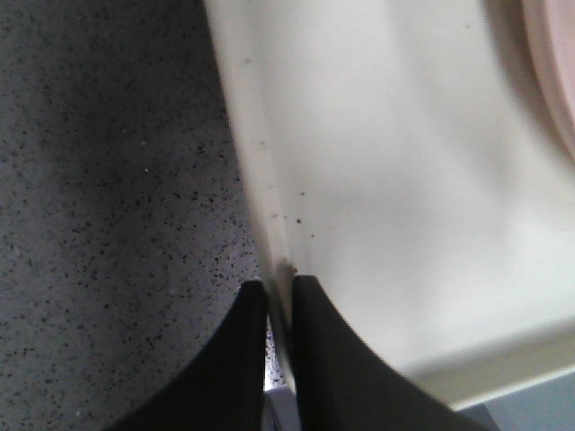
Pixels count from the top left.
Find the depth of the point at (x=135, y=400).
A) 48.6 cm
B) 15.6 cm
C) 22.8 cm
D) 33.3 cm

C

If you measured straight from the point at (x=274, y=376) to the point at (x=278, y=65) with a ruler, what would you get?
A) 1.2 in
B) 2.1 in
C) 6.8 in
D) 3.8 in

C

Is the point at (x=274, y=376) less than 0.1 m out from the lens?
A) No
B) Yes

A

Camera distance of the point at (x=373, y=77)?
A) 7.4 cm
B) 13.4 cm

B

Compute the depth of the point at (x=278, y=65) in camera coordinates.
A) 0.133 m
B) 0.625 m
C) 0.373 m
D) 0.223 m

A

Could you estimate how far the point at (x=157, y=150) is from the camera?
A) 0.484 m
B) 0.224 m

B

